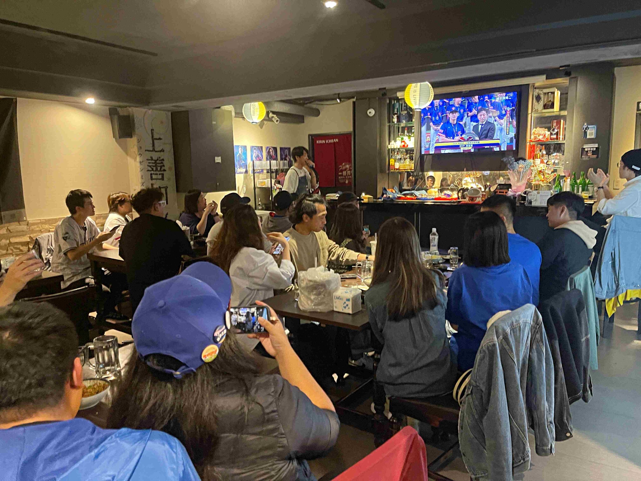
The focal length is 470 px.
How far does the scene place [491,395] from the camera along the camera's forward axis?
6.11 feet

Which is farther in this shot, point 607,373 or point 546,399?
point 607,373

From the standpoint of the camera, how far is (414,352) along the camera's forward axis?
2.15m

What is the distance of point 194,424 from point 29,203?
19.0 ft

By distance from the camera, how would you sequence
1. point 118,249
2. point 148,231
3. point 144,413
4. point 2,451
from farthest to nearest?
point 118,249 > point 148,231 > point 144,413 > point 2,451

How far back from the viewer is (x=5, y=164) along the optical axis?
18.1 feet

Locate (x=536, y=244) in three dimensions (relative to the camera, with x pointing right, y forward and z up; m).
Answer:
(1.75, 3.82, -0.03)

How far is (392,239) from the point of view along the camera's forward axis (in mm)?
2240

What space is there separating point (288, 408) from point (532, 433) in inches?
87.8

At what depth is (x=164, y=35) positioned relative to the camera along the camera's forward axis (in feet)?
16.7

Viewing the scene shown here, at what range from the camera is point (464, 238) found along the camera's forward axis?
99.6 inches

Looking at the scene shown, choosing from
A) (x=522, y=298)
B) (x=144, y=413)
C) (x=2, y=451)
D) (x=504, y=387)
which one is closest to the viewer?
(x=2, y=451)

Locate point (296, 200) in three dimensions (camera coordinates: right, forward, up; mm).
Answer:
(-195, 3895, 331)

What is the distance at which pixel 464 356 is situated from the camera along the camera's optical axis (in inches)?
95.0

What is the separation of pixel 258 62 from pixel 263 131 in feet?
16.5

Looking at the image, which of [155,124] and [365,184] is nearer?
[155,124]

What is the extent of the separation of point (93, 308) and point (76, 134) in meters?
2.55

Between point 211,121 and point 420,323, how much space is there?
245 inches

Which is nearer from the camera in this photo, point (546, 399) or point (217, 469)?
point (217, 469)

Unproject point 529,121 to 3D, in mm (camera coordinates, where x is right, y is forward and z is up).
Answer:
(3391, 7688, 1926)

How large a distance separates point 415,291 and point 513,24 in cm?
308

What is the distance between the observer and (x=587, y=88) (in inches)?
270

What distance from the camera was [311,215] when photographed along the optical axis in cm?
365
